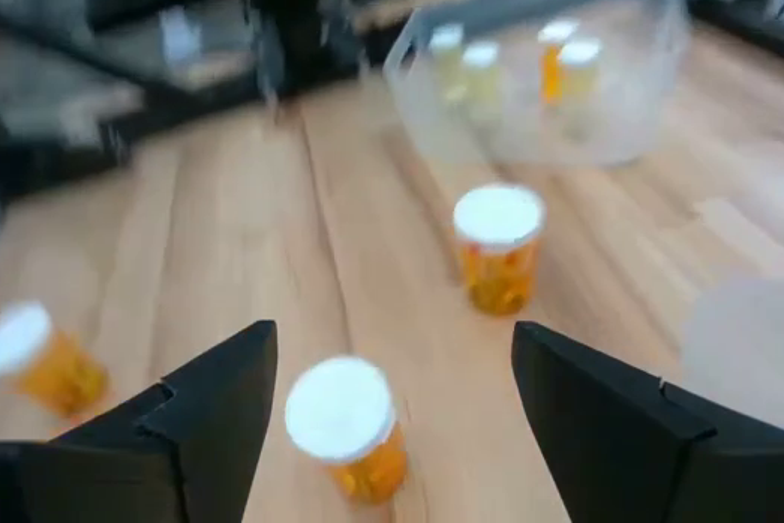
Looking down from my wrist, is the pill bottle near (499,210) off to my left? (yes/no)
No

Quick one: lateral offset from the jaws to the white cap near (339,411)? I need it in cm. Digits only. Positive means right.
-1.7

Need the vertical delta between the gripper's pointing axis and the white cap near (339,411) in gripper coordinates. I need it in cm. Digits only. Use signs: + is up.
-7.2

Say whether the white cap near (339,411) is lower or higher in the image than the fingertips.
Lower

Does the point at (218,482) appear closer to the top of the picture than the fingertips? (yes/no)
No

